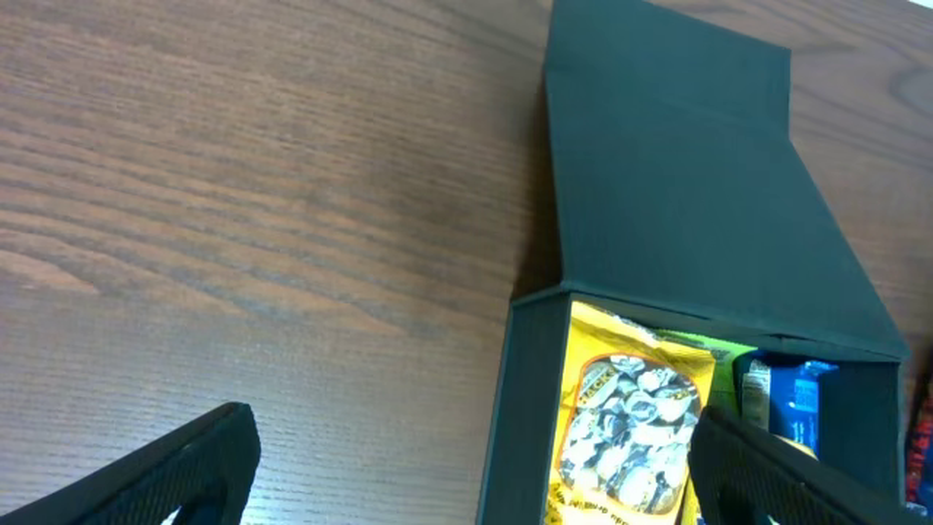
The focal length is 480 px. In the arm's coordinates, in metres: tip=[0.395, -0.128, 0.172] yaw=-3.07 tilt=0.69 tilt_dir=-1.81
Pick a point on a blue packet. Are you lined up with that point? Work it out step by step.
Blue packet: at (779, 387)
Going straight down, the gripper lands at: (390, 382)
Error right in the picture ~ 0.221 m
Error up in the picture ~ -0.002 m
Picture right, in the arm's axes = (cos(yaw), sin(yaw)) = (cos(-3.07), sin(-3.07)) = (-0.997, -0.072)
Picture up, in the arm's axes = (-sin(yaw), cos(yaw)) = (0.072, -0.997)
Move = error right * picture right + error up * picture up = 0.221 * (-0.997, -0.072) + (-0.002) * (0.072, -0.997) = (-0.220, -0.014) m
New position = tip + move = (0.395, -0.128) + (-0.220, -0.014) = (0.175, -0.142) m
Length of the move = sqrt((-0.220)**2 + (-0.014)**2) = 0.220 m
Lined up (within 0.02 m)? 0.220 >= 0.02, so no
